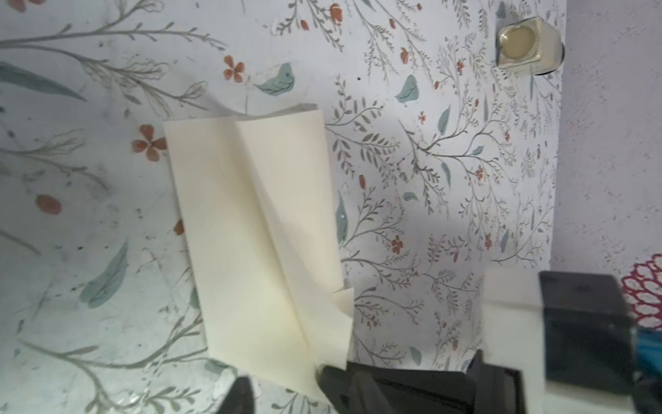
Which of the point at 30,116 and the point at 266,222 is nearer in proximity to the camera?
the point at 30,116

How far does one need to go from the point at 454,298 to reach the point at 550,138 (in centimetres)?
36.8

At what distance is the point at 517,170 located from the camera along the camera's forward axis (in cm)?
47.0

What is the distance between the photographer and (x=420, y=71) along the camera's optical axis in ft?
0.954

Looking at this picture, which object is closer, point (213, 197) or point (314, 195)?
point (213, 197)

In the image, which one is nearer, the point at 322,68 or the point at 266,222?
the point at 266,222

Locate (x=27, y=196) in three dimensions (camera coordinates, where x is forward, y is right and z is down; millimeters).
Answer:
(111, -105, -3)

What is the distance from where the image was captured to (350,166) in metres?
0.232

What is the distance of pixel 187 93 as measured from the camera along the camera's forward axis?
0.491 feet

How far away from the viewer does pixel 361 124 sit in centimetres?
23.8

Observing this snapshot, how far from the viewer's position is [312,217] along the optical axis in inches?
8.02

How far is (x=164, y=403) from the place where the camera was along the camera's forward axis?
148 millimetres

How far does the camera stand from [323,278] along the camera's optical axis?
21.2 centimetres

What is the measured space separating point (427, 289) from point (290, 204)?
0.174m

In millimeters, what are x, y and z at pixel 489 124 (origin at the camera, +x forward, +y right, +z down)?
(397, 174, -87)

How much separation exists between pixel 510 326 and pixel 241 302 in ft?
0.392

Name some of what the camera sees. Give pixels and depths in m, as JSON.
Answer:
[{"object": "folded paper", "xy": [255, 223], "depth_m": 0.176}]

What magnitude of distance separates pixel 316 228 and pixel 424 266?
138mm
